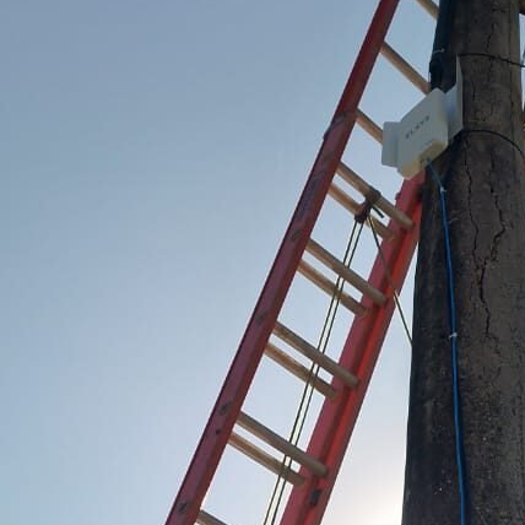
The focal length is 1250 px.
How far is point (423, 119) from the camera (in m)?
3.645
